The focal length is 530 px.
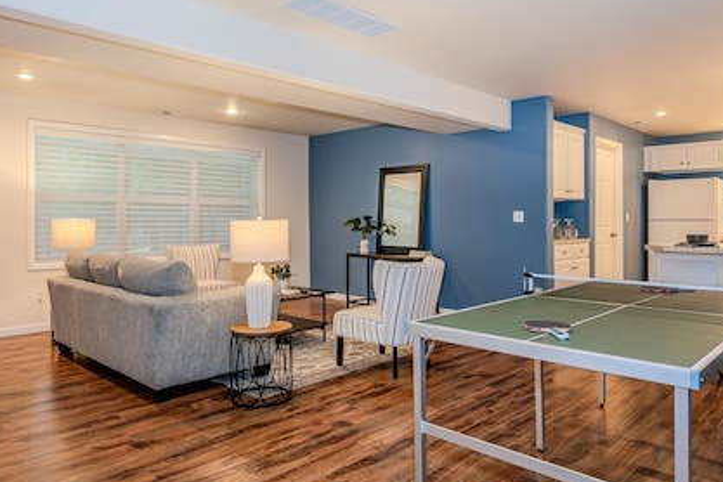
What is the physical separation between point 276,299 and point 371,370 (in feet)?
3.13

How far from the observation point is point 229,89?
13.2ft

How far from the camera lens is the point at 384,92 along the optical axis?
4485 millimetres

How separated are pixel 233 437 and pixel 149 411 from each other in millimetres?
731

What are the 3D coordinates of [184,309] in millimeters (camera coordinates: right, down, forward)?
(-1187, 462, 3535)

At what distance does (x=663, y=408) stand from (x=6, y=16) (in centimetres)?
431

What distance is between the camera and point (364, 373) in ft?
13.7

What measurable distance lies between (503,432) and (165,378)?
215 cm

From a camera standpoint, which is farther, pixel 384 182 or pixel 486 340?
pixel 384 182

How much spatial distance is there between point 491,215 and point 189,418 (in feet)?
13.5

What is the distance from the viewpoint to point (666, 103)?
6.03m

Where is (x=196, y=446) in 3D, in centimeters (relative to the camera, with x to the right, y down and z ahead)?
(-88, 110, 280)

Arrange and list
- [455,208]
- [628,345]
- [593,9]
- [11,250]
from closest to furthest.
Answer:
[628,345] → [593,9] → [11,250] → [455,208]

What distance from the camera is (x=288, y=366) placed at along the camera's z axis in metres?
4.28

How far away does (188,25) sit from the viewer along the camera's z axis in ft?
10.7

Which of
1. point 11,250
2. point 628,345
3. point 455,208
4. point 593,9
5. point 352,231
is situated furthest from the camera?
point 352,231

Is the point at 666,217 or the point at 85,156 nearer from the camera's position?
the point at 85,156

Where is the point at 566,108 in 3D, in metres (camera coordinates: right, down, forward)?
(2.32, -1.50, 6.20)

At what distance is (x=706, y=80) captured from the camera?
509 centimetres

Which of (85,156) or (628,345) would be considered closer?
(628,345)

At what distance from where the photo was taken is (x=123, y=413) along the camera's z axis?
3.27m

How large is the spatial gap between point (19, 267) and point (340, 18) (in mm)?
4351

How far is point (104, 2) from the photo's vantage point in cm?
290
